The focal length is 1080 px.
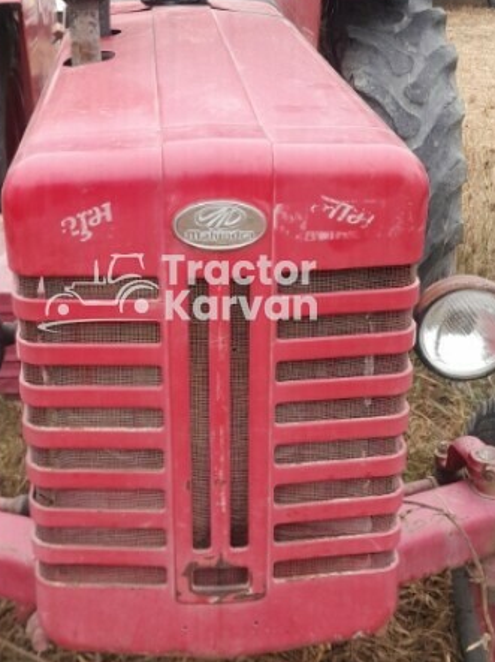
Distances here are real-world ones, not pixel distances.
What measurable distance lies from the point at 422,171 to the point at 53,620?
986 millimetres

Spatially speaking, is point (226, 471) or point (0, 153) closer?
point (226, 471)

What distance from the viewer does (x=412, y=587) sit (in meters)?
2.65

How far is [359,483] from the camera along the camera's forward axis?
188 cm

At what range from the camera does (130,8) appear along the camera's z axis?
2971mm

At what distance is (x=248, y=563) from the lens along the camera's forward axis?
6.04 feet

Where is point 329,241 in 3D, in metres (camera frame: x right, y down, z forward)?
(0.13, -0.14, 1.70)

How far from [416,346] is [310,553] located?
0.48 meters

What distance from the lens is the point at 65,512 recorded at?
1.81 meters

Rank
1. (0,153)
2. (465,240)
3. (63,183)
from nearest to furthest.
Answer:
(63,183)
(0,153)
(465,240)

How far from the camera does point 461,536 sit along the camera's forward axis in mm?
2075

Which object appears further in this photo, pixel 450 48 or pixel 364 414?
pixel 450 48

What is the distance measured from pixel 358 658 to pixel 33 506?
947 millimetres

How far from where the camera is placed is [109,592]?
185cm

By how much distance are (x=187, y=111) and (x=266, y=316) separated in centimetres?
40

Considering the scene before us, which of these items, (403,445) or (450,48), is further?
(450,48)

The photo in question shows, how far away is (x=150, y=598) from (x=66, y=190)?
71 cm

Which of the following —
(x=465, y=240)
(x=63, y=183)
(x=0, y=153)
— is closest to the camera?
(x=63, y=183)

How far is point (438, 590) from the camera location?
105 inches

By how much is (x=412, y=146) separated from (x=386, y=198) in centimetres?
143

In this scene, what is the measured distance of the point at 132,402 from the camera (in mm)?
1749

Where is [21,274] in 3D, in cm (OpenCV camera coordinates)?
(-36, -9, 169)

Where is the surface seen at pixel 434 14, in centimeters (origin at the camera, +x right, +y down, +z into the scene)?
(57, -97, 333)
